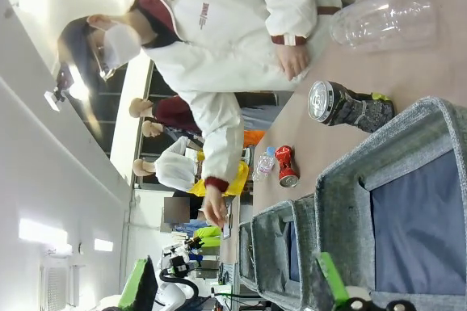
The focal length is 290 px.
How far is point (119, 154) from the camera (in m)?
5.395
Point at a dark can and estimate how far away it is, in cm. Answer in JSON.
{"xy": [334, 106], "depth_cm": 35.4}
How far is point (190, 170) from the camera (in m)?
2.811
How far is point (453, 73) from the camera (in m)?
0.253
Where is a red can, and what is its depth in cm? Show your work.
Position in the image: (288, 177)
Opposite edges: (283, 145), (290, 187)
Span in the image = sqrt((290 - 283)**2 + (187 - 145)**2) = 43 px
Physical span ~ 12.1 cm
Distance = focal length * physical span / span in the image = 290 * 12.1 / 43 = 81.6 cm
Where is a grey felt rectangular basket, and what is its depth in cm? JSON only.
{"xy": [435, 127], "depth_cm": 25.9}
